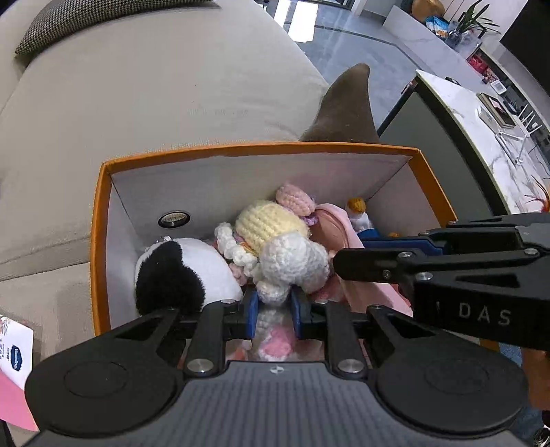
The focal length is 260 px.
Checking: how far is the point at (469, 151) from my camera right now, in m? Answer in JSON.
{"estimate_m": 0.464}

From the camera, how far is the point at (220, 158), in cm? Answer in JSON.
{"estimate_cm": 11.3}

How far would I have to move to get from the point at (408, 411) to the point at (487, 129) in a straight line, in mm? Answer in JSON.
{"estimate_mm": 801}

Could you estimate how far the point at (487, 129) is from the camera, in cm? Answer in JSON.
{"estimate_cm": 50.2}

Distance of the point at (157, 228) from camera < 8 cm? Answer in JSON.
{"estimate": false}

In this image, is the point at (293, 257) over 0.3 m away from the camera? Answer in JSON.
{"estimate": false}

